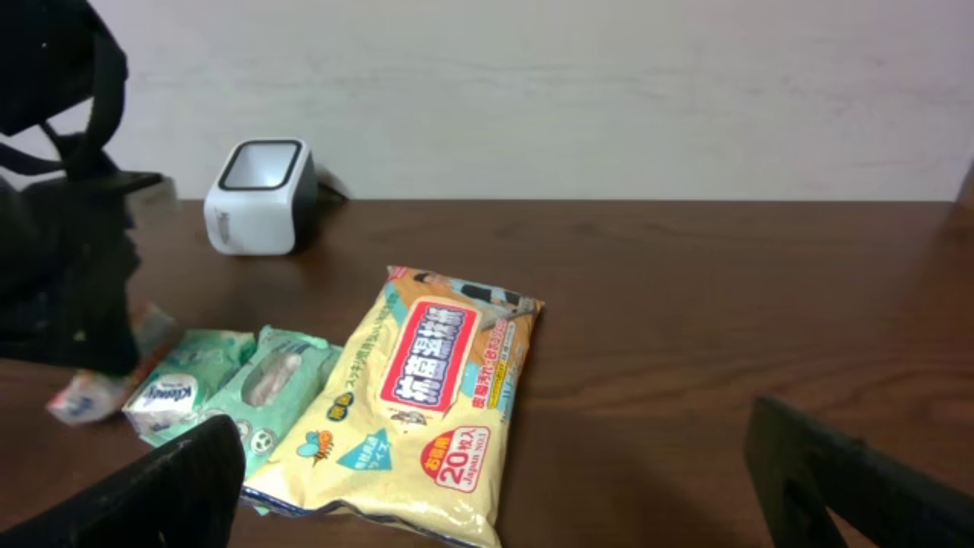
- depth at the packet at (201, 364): 31.1 cm
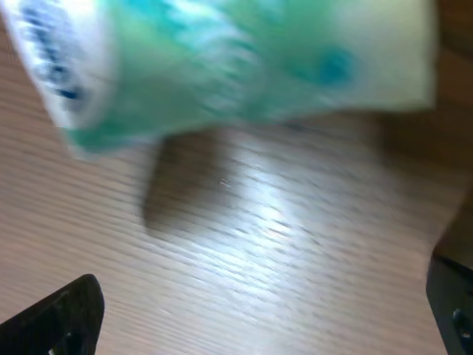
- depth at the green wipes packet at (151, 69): 5.2 cm
